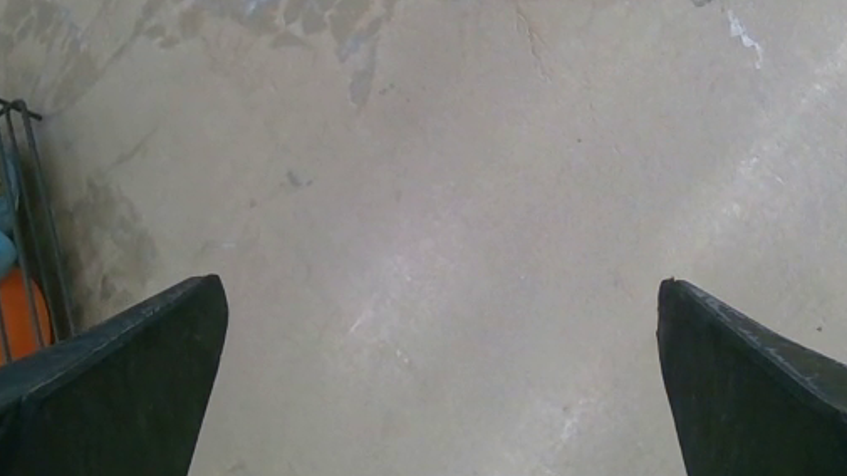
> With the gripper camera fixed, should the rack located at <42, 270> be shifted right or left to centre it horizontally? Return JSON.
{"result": "right"}
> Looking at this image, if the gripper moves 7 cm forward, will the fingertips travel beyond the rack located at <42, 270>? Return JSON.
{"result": false}
